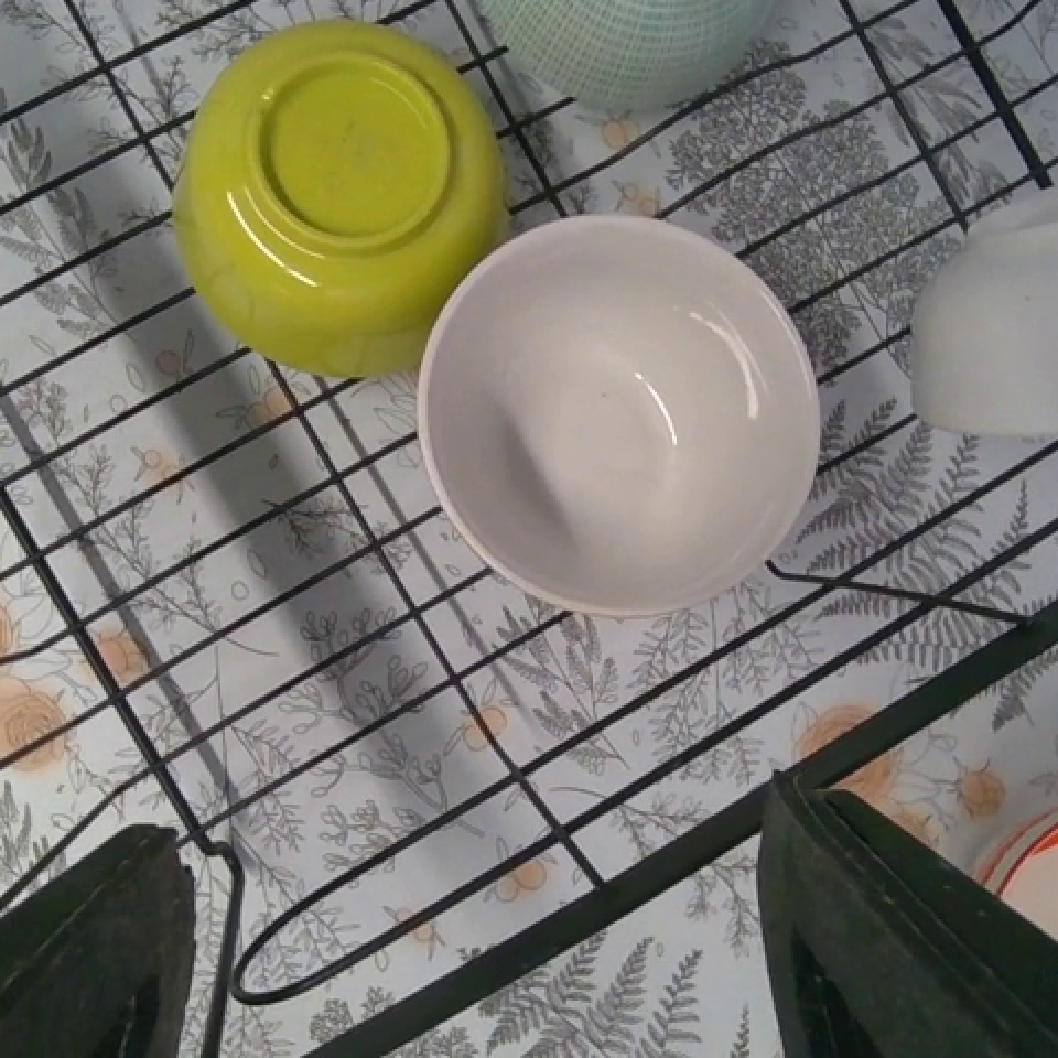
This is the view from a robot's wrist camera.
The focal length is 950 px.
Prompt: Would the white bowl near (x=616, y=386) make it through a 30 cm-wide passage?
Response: yep

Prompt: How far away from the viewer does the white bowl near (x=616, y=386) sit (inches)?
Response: The white bowl near (x=616, y=386) sits about 12.5 in away.

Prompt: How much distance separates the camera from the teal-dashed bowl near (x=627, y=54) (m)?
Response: Close to 0.309 m.

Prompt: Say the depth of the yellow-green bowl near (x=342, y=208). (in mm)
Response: That's 276 mm.

